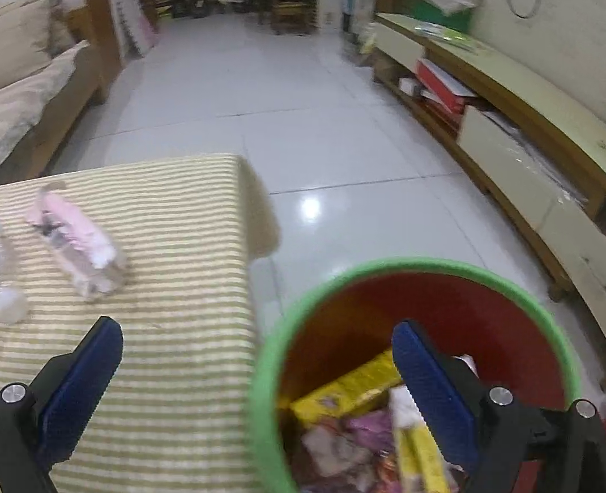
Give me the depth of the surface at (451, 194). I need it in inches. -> 44in
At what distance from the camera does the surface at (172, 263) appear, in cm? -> 30cm
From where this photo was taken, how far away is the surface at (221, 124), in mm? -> 1393mm
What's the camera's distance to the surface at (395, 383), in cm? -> 34cm
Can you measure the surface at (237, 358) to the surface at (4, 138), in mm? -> 926mm
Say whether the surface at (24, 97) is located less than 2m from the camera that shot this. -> yep
